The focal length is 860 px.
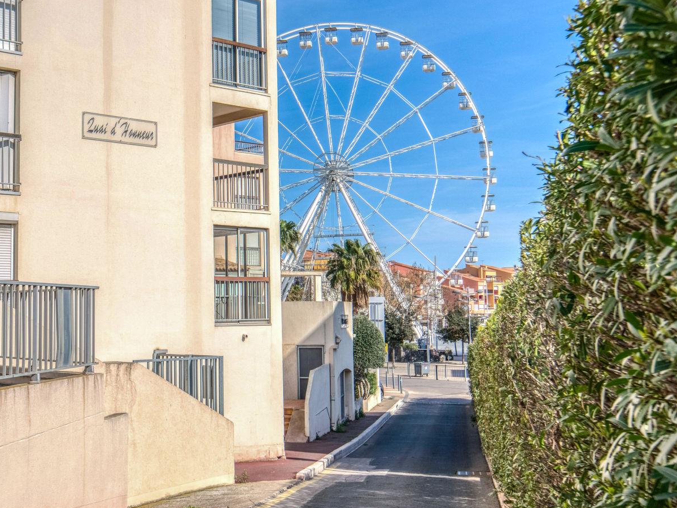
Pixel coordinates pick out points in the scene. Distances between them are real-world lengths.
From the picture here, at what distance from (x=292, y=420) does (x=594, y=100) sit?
86.5 feet

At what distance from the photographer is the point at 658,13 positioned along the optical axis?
226cm

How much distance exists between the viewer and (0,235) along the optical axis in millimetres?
17390

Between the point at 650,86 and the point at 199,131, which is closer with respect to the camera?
the point at 650,86

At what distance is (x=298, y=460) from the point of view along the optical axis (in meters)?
23.8

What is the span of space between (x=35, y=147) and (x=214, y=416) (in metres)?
6.93

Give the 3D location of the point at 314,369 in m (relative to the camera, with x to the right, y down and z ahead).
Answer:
(-0.88, 4.07, 30.89)

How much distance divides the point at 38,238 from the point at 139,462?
240 inches

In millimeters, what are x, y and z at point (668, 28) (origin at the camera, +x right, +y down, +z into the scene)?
(801, -553, 2174)

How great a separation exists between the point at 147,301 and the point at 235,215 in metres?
3.78

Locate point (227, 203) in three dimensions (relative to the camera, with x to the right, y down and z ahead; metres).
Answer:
(-3.01, -1.37, 23.18)

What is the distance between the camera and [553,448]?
7638 millimetres

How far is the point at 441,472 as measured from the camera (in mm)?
22783

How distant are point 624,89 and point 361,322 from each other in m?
46.2

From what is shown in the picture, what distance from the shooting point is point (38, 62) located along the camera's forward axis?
18070 millimetres

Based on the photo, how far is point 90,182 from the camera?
18.9 metres

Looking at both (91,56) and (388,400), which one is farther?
(388,400)

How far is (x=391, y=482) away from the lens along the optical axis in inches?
775

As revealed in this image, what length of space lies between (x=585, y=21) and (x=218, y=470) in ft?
45.1

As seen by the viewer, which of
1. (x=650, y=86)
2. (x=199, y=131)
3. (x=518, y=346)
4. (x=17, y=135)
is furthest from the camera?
(x=199, y=131)

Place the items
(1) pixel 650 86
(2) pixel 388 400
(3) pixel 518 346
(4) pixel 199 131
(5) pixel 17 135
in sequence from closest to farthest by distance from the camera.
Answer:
(1) pixel 650 86 < (3) pixel 518 346 < (5) pixel 17 135 < (4) pixel 199 131 < (2) pixel 388 400

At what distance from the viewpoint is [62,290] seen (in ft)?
38.1

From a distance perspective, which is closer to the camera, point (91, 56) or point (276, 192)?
point (91, 56)
